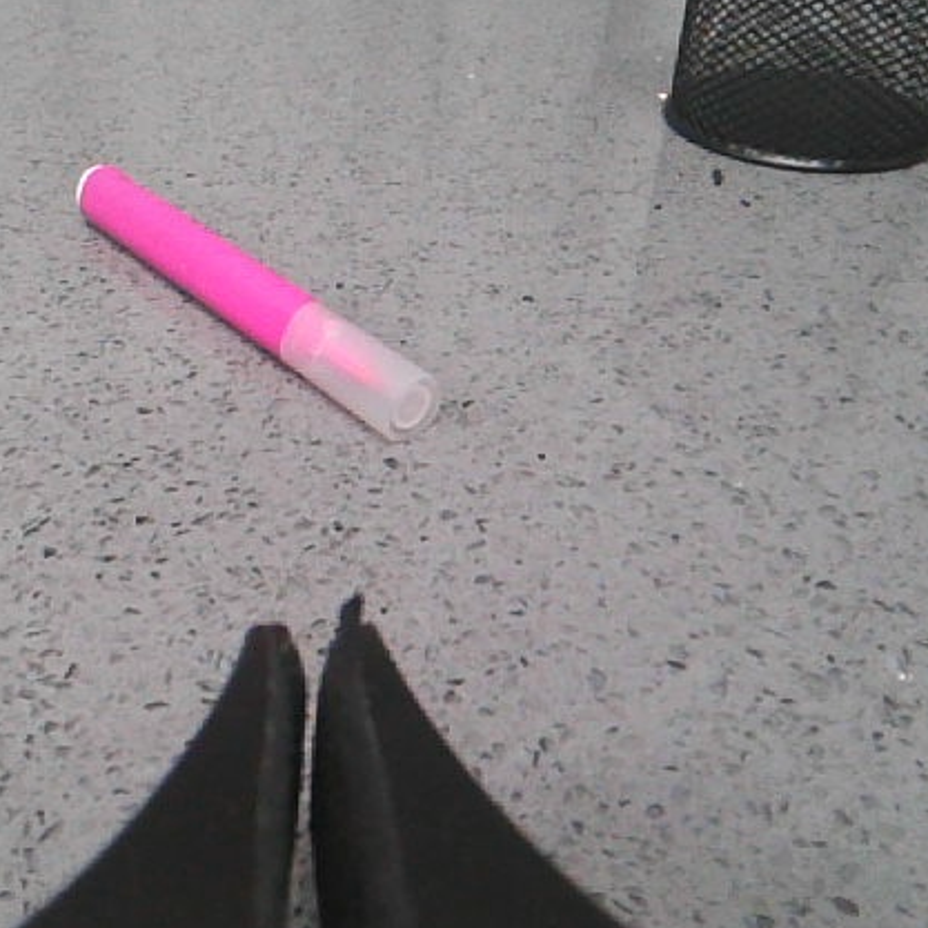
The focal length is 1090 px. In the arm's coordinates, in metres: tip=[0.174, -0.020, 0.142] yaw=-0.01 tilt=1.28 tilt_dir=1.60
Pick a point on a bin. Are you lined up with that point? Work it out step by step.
Bin: pixel (837, 25)
Spot straight below the gripper: (331, 907)
Offset right in the picture ≈ 0.144 m
Offset up in the picture ≈ 0.230 m
Picture right, in the arm's axes = (cos(yaw), sin(yaw)) = (cos(-0.01), sin(-0.01)) = (1.000, -0.010)
Picture up, in the arm's axes = (-sin(yaw), cos(yaw)) = (0.010, 1.000)
Move = offset right × picture right + offset up × picture up = 0.144 × (1.000, -0.010) + 0.230 × (0.010, 1.000) = (0.146, 0.229) m
Goal = tip + move = (0.174, -0.020) + (0.146, 0.229) = (0.320, 0.209) m
Length of the move = √(0.146² + 0.229²) = 0.272 m
Lined up (within 0.02 m)? 0.272 ≥ 0.02, so no
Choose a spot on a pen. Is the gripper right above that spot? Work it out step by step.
Pen: pixel (243, 299)
Spot straight below the gripper: (331, 907)
Offset right in the picture ≈ -0.017 m
Offset up in the picture ≈ 0.136 m
Picture right, in the arm's axes = (cos(yaw), sin(yaw)) = (cos(-0.01), sin(-0.01)) = (1.000, -0.010)
Picture up, in the arm's axes = (-sin(yaw), cos(yaw)) = (0.010, 1.000)
Move = offset right × picture right + offset up × picture up = -0.017 × (1.000, -0.010) + 0.136 × (0.010, 1.000) = (-0.016, 0.136) m
Goal = tip + move = (0.174, -0.020) + (-0.016, 0.136) = (0.158, 0.116) m
Length of the move = √((-0.016)² + 0.136²) = 0.137 m
Lined up (within 0.02 m)? 0.137 ≥ 0.02, so no
